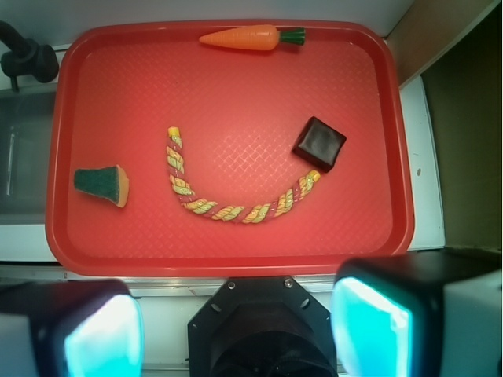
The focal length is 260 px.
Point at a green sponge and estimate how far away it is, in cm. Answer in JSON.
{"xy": [102, 185], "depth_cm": 26.8}
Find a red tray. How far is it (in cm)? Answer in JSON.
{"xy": [228, 235], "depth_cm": 28.4}
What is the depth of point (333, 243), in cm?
28.4
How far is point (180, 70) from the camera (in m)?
0.303
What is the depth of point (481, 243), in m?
0.246
